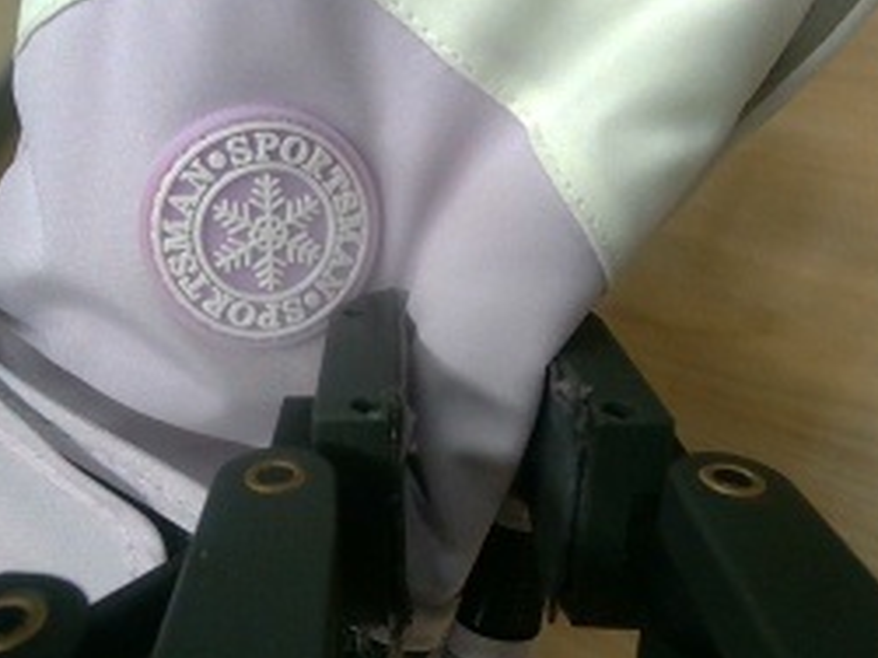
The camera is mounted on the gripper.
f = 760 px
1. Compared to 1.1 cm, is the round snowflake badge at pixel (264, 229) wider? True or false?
True.
